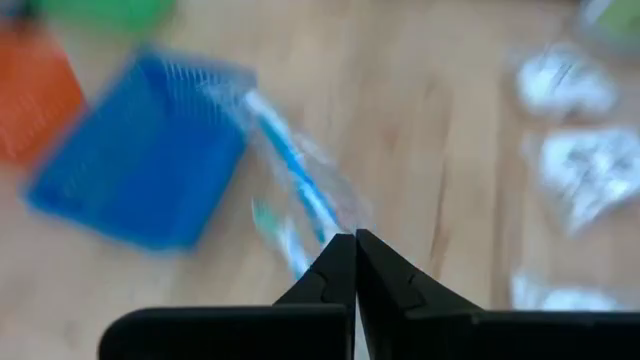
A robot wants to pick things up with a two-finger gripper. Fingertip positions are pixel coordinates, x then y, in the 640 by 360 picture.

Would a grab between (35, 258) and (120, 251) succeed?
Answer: No

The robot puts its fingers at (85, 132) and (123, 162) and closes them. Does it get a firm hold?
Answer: Yes

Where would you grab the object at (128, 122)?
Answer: [[190, 190], [234, 204]]

